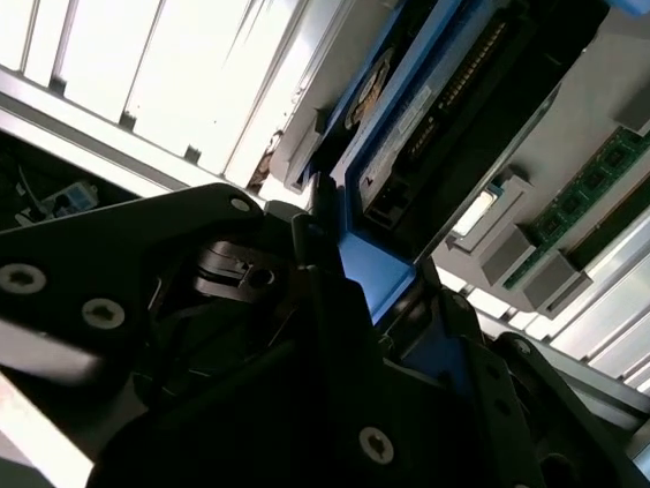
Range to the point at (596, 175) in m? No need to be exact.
0.25 m.
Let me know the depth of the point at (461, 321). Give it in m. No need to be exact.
0.12 m.
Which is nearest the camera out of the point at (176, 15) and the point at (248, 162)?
The point at (176, 15).
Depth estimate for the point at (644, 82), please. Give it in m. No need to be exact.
0.24 m.
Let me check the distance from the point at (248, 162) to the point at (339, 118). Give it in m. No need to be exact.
0.08 m.
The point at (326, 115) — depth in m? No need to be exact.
0.24 m.
